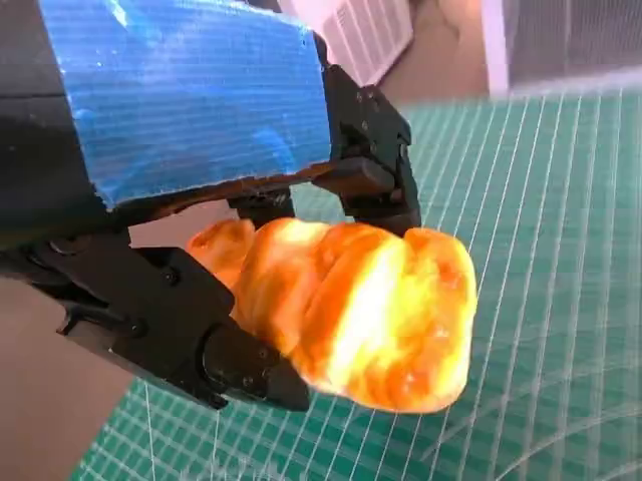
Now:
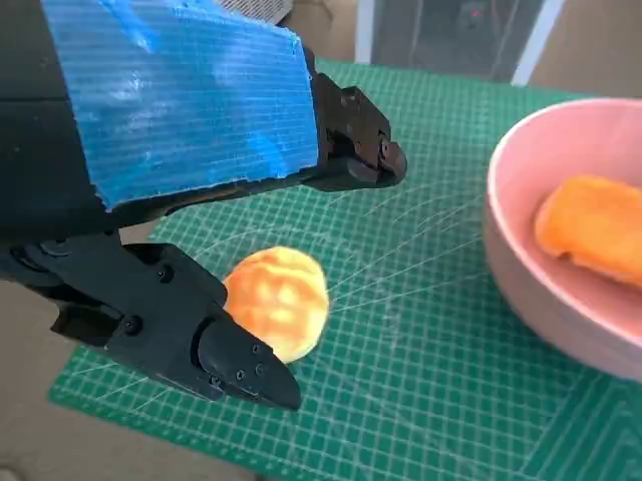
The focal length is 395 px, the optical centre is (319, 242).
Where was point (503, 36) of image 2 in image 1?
out of view
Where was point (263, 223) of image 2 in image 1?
[233, 457]
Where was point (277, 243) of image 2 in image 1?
out of view
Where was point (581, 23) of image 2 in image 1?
out of view
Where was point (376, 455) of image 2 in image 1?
out of view
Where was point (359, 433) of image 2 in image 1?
out of view
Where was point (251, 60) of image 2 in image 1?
moved
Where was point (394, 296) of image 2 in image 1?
out of view
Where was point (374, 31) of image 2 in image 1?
[509, 41]
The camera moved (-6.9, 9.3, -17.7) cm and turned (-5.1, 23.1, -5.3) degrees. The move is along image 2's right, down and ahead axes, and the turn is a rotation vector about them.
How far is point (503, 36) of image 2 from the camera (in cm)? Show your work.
Same point in image 1: out of view, so can't triangulate
Estimated depth ≈ 135.3 cm
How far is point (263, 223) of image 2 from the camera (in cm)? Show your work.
Same point in image 1: (233, 457)
Lens distortion: small
With the camera's turn undone = (233, 457) rotated by (5.1, -23.1, 5.3) degrees = (25, 433)
Shift in x = 25 − 263 = -238 px
Pixels from centre = 25 − 319 = -294 px
Depth = (focal length × move right − pixels from centre × move ahead) / shift = (395 × (-6.9) − (-294) × (-17.7)) / (-238) = (-2725.5 − 5203.8) / (-238) = -7929.3 / (-238) = 33.3 cm
